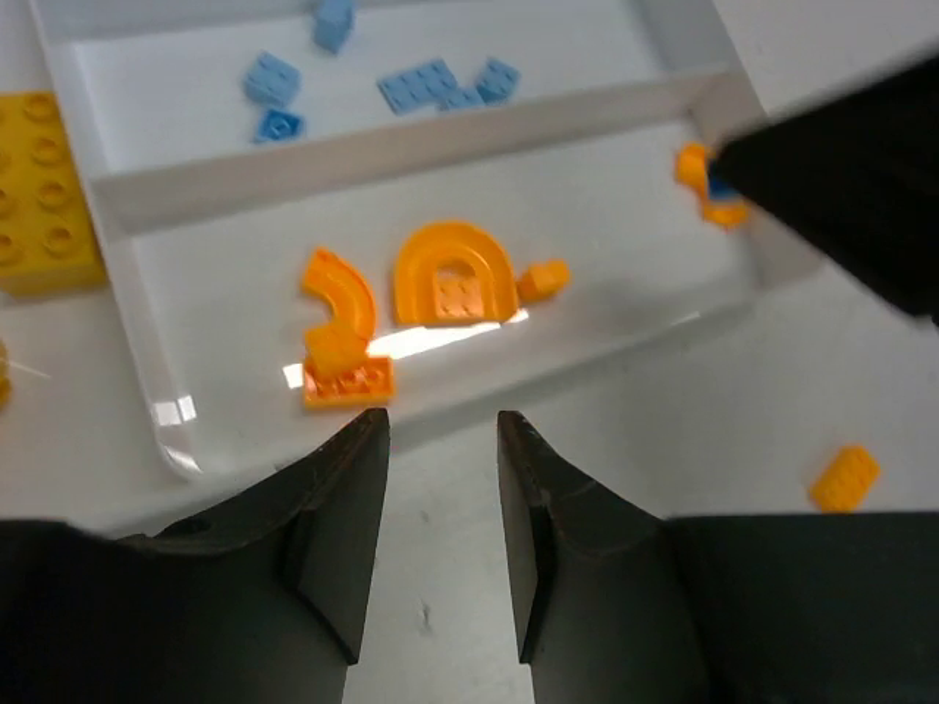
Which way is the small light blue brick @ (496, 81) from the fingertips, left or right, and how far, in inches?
0.7 in right, roughly.

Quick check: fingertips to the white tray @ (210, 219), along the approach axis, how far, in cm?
The white tray @ (210, 219) is 9.3 cm ahead.

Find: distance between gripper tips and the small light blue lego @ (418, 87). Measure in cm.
Roughly 16.2 cm.

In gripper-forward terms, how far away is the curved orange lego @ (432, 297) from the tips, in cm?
Something like 7.5 cm.

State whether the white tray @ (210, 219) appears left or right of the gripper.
left

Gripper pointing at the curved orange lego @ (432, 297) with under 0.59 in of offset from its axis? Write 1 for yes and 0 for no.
0

